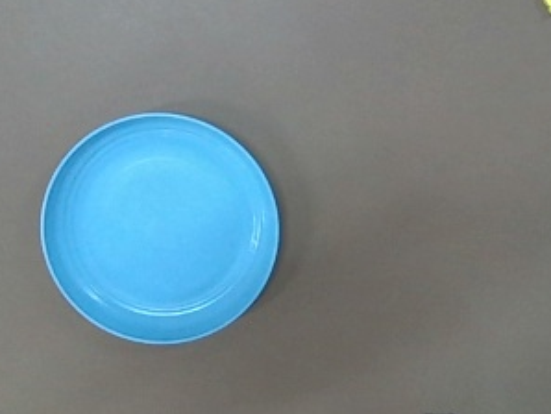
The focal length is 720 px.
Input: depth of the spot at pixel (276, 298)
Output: 63.8cm
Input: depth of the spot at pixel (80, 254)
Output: 61.3cm
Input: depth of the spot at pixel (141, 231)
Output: 61.4cm
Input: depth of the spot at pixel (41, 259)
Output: 62.2cm
